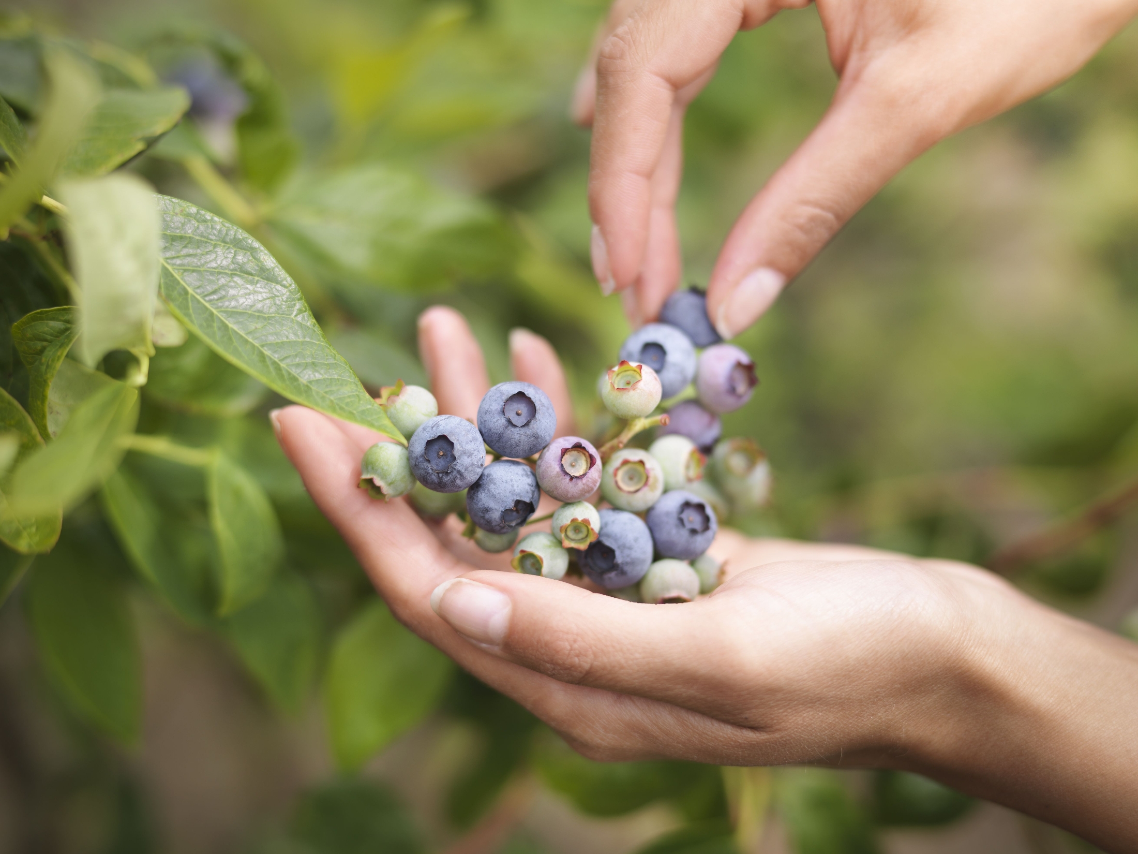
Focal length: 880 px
Query: the depth at the out-of-focus leaf at pixel <390, 228> (centimetres)? Number only.
Result: 23.6
Query: Can you tell how far the blueberry at pixel <517, 419> is from the camera (centimetres)? Number only.
Result: 17.8
Query: What's the range from the camera to point <631, 130> (centimetres)? Number only.
Result: 20.7
Query: What's the distance from my viewpoint to the blueberry cluster at pixel <575, 469> (centimetres)? Number only.
Result: 17.6
Query: If you stretched a string from point <631, 130> straight to point <793, 628>, how long would it be (centimetres)? Number only.
Result: 11.8
